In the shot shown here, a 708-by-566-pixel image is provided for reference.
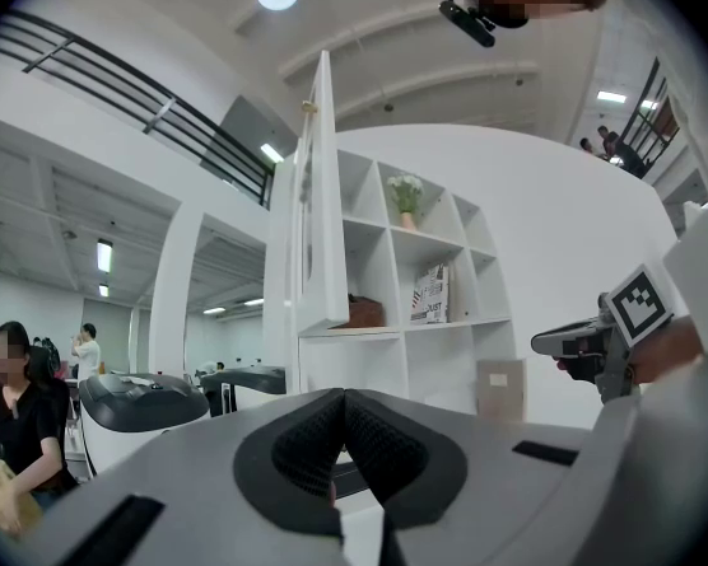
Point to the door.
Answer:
(317, 214)

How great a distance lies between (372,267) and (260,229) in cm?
188.0

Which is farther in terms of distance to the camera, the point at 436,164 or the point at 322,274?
the point at 436,164

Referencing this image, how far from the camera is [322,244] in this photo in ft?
0.502

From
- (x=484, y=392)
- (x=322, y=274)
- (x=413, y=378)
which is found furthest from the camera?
(x=413, y=378)

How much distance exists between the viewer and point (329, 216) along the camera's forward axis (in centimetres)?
15.4

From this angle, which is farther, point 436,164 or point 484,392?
point 436,164

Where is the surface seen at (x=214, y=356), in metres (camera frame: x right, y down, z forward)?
(-4.470, 2.353, 5.050)

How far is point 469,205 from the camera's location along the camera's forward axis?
94.4 centimetres

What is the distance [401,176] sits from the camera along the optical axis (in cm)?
72.4

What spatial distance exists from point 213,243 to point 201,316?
180.23 inches

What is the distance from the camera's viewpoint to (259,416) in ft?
0.226

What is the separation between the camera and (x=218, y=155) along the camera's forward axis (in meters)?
1.739

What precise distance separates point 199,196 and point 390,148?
1.832m

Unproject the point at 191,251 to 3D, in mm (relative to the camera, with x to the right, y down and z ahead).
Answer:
(-1301, -275, 1254)

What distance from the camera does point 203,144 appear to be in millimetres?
1525

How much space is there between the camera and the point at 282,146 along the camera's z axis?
3408 millimetres

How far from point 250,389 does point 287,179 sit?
7.851 ft
